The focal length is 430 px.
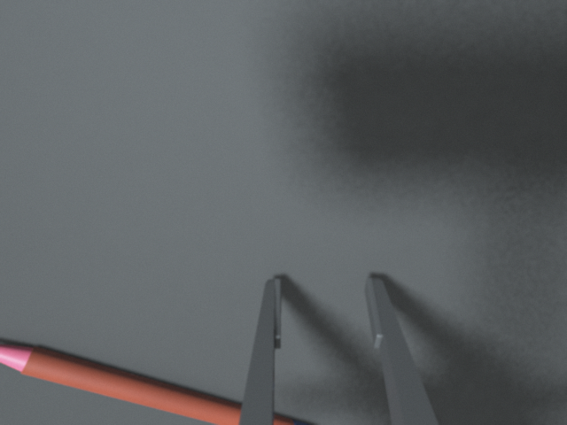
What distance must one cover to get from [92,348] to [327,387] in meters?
0.091

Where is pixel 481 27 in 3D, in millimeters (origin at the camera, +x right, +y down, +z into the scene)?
(38, -35, 82)

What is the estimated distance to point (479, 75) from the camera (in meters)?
0.088

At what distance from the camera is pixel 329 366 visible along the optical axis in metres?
0.164

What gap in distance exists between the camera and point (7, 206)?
0.359 feet

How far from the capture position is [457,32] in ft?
0.270

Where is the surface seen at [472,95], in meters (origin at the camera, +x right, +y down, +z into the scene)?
(0.040, -0.025, 0.091)

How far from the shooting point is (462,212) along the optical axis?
0.371 feet

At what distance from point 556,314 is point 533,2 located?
0.108m

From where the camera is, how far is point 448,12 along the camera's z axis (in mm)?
80

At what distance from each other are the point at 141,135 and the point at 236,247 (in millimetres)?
41

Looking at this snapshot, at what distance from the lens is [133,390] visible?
0.523ft

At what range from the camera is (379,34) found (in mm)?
83
